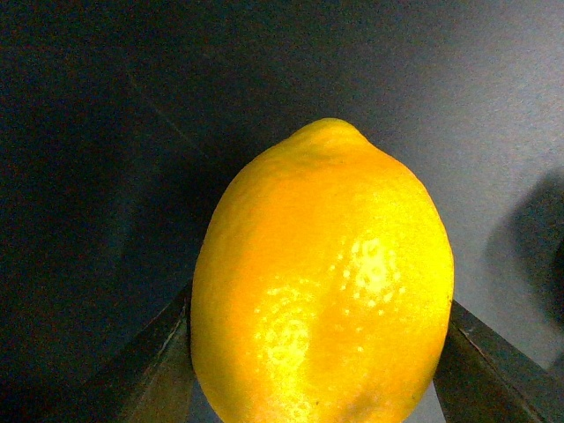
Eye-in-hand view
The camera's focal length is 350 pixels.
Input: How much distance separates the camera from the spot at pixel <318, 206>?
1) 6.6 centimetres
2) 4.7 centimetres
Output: 1
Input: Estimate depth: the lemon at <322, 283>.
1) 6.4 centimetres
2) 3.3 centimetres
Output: 1
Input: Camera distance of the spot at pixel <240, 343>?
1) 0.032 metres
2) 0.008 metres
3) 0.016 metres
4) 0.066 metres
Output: 4
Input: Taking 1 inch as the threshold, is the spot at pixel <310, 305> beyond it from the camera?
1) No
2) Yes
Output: 2
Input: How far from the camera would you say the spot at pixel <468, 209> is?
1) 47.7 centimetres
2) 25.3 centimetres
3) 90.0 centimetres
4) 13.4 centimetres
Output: 4
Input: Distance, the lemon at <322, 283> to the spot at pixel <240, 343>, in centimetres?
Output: 1.9 centimetres
